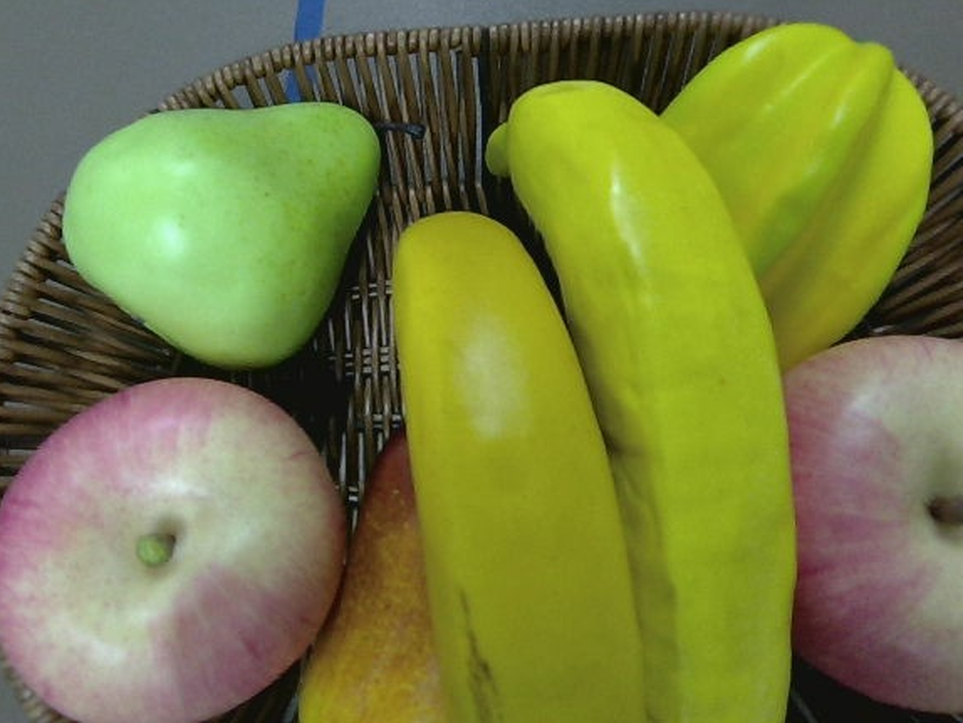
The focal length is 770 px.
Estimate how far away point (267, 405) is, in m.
0.194
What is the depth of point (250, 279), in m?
0.191
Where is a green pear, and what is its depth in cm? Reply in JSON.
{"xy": [223, 220], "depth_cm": 18.8}
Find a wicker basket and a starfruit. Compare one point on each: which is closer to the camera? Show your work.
Wicker basket: pixel (41, 369), depth: about 23.0 cm
Starfruit: pixel (814, 170), depth: about 17.8 cm
Compare the depths: 17.8 < 23.0
Closer: starfruit
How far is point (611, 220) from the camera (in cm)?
16.0
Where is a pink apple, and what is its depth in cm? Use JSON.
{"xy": [160, 549], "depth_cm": 16.9}
